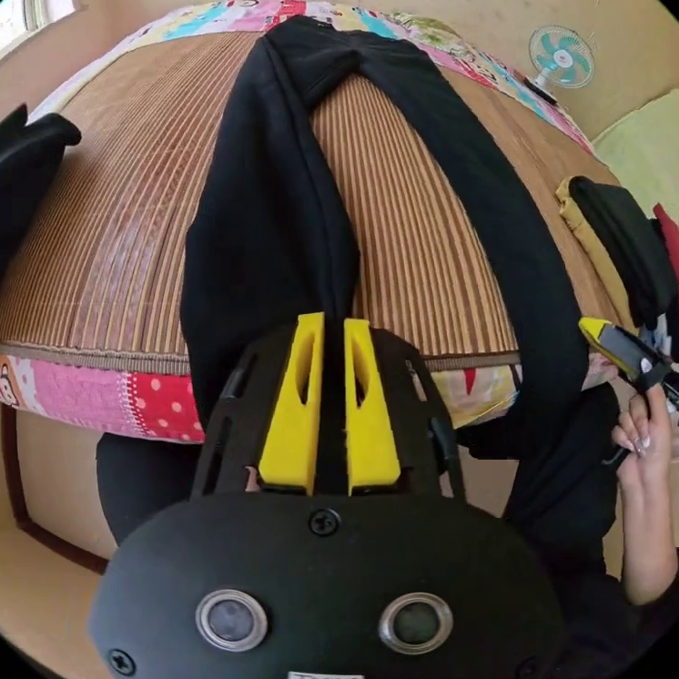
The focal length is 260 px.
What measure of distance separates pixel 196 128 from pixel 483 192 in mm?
317

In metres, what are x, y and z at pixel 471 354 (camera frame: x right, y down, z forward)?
(0.100, 0.012, 0.181)

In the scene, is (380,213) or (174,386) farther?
(380,213)

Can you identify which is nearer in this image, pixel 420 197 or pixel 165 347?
pixel 165 347

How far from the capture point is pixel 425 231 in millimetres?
204

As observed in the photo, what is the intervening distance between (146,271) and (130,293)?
1.9 centimetres

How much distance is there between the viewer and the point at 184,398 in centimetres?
14.0

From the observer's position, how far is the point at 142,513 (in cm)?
13.2

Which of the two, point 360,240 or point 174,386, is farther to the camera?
point 360,240

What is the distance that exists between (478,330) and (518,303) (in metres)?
0.06

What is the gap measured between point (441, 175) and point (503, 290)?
14.3 cm

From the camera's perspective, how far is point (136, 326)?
138 mm

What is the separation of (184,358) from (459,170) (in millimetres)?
314

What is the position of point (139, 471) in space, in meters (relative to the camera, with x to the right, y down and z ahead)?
(-0.153, 0.105, 0.147)

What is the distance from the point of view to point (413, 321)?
17.8 cm

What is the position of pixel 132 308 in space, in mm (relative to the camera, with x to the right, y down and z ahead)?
(-141, -19, 140)

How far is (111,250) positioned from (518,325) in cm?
35.0

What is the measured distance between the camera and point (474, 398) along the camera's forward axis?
0.18 m

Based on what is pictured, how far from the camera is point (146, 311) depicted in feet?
0.47

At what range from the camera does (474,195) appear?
0.22 meters

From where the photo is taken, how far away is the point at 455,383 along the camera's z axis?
0.575ft
